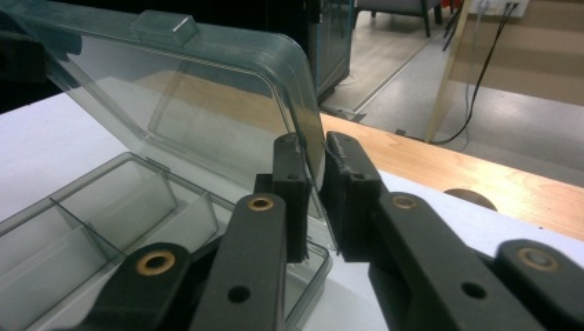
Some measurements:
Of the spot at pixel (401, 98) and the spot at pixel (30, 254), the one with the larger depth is the spot at pixel (401, 98).
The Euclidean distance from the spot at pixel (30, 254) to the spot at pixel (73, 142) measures 194 millimetres.
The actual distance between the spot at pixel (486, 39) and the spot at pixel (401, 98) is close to 839 millimetres.
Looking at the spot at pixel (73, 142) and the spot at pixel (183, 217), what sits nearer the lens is the spot at pixel (183, 217).
